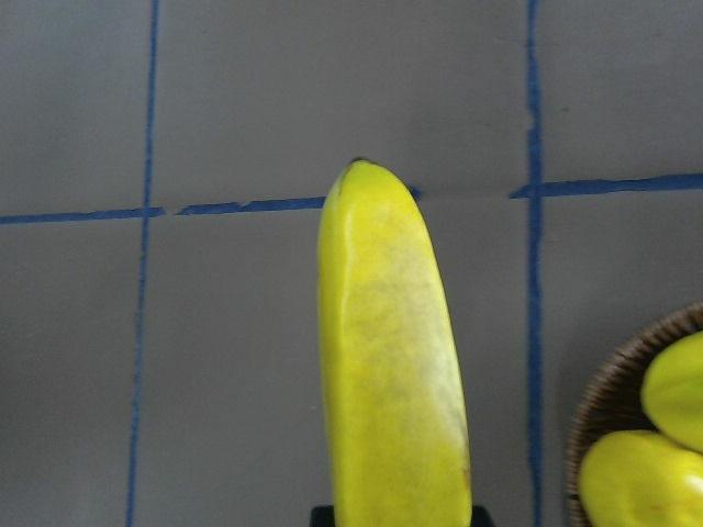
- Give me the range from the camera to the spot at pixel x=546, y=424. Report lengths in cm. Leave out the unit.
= 36.2
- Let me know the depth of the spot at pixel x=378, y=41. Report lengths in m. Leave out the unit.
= 0.445
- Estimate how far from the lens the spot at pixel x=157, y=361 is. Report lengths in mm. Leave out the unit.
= 566
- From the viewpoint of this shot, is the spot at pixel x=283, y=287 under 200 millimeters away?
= no
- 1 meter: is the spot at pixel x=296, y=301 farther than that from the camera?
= no
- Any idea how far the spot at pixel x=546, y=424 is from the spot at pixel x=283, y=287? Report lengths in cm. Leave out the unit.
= 25.4
